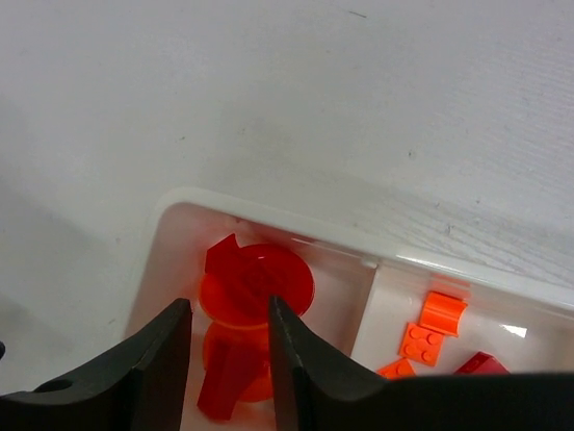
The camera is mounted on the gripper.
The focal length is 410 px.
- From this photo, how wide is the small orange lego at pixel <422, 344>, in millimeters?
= 16
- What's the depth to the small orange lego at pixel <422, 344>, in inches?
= 7.4
